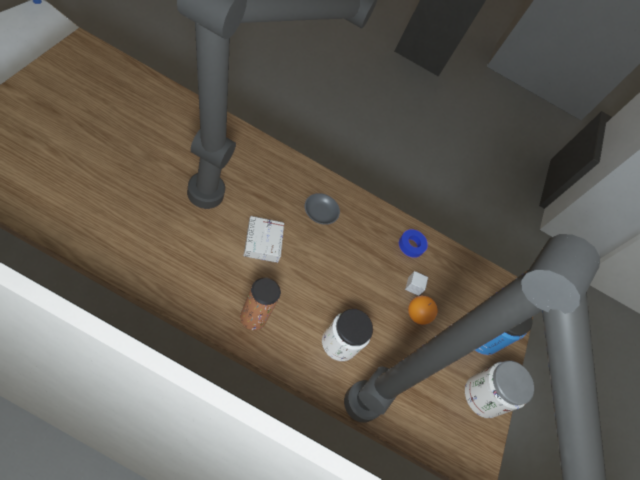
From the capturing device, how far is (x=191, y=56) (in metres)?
2.460

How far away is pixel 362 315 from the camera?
3.186 feet

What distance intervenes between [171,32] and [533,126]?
6.628ft

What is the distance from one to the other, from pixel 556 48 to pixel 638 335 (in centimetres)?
158.1

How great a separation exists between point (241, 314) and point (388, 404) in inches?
12.55

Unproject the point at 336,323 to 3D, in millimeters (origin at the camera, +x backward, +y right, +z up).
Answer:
(-958, 31, -155)

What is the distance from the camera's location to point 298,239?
1131mm

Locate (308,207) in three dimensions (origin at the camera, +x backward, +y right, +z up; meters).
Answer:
(-1.173, -0.026, 0.074)

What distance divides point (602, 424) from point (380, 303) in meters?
1.541

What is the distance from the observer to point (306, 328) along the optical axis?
103.3 centimetres

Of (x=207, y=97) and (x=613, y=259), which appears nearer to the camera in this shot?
(x=207, y=97)

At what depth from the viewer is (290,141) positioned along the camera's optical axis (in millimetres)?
2371

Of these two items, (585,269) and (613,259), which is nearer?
(585,269)

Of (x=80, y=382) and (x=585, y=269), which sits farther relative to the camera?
(x=80, y=382)

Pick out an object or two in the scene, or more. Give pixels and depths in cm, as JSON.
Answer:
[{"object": "can", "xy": [260, 303], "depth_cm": 89.0}]

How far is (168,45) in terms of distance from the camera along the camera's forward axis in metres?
2.453

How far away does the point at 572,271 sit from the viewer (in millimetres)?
483

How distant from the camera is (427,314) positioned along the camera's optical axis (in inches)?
42.09
